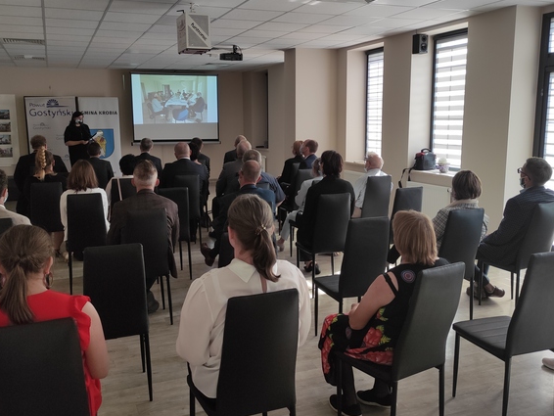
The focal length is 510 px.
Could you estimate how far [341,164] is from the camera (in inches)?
186

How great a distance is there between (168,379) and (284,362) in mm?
1404

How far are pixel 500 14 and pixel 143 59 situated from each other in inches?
258

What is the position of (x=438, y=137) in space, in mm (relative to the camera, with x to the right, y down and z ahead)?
(2390, -1047, 7565)

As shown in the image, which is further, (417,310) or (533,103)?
(533,103)

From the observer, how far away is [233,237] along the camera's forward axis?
79.8 inches

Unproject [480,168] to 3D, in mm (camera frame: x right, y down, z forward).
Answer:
(2508, -484, 6302)

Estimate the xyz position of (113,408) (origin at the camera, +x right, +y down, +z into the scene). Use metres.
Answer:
(-0.92, 1.13, 2.85)

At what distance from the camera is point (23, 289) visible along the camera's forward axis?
1.70 meters

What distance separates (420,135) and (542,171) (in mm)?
3877

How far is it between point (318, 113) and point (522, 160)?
409 centimetres

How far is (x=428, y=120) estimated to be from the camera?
766 centimetres

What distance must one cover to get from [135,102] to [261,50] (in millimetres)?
4127

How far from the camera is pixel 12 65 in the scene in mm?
10463

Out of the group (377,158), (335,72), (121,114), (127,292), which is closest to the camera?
(127,292)

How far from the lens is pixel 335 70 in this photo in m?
9.28

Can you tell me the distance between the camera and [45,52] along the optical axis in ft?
28.2

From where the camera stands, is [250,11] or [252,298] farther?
[250,11]

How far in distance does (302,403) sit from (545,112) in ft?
15.3

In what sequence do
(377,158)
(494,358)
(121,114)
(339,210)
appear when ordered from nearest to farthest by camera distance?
1. (494,358)
2. (339,210)
3. (377,158)
4. (121,114)

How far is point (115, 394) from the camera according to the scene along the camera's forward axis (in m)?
3.00

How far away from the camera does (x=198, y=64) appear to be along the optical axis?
10908 mm

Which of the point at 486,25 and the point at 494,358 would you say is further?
the point at 486,25
